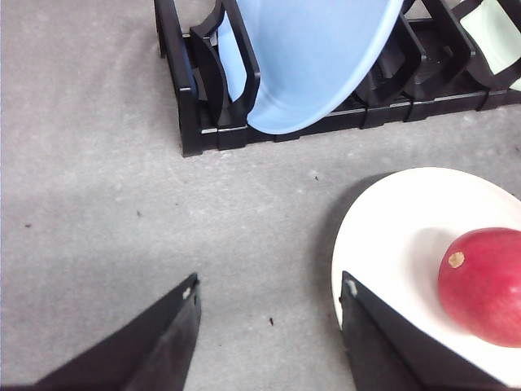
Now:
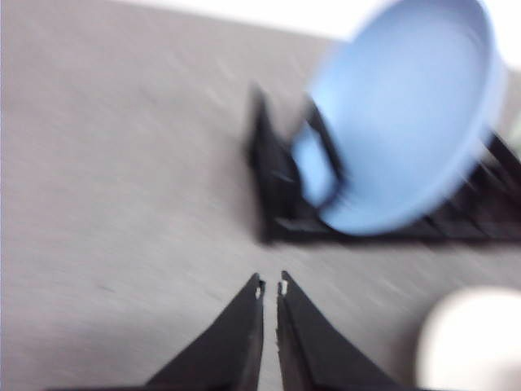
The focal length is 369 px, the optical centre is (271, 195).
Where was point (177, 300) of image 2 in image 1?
[101, 226]
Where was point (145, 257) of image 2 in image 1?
[60, 186]
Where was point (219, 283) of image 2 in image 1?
[143, 200]
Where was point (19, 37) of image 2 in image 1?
out of view
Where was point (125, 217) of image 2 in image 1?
[29, 145]
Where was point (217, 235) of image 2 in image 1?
[135, 150]
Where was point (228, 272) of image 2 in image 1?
[152, 188]
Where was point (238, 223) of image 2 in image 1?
[157, 132]
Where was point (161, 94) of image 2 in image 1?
out of view
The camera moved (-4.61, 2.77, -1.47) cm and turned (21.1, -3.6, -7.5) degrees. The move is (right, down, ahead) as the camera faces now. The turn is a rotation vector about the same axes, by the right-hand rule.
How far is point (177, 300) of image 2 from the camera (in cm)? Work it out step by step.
In image 1: (101, 226)
Lens distortion: small
Without the rotation = (101, 226) rotated by (-21.1, 3.6, 7.5) degrees = (102, 347)
Disparity in x = 102 - 177 = -75 px
Pixels from centre = 102 - 271 = -169 px
Depth = (focal length * move right - pixels from centre * move ahead) / disparity = (369 * (-4.61) - (-169) * (-1.47)) / (-75) = (-1701.09 - 248.43) / (-75) = -1949.52 / (-75) = 26.0 cm
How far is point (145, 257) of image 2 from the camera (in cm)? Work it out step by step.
In image 1: (60, 186)
Lens distortion: small
Without the rotation = (60, 186) rotated by (-21.1, 3.6, 7.5) degrees = (75, 297)
Disparity in x = 75 - 145 = -70 px
Pixels from centre = 75 - 271 = -196 px
Depth = (focal length * move right - pixels from centre * move ahead) / disparity = (369 * (-4.61) - (-196) * (-1.47)) / (-70) = (-1701.09 - 288.12) / (-70) = -1989.21 / (-70) = 28.4 cm
